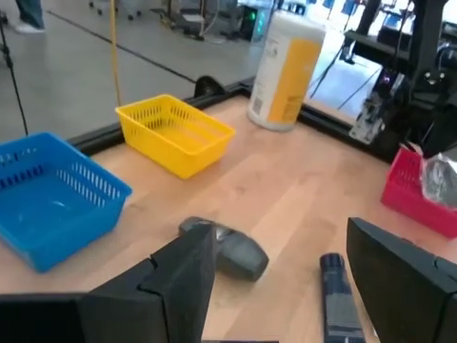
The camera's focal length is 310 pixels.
How far do I shift left or right to line up with the blue bin at pixel (42, 194)? [mm] Leave out the unit. Use signs: + is right. -257
How far do I shift left or right to line up with the yellow bin at pixel (189, 138)? [mm] Leave out the unit. Count right as positive. -117
In the direction the gripper is pointing, how far off is the blue bin at pixel (42, 194)? [mm] Leave out the unit. 233
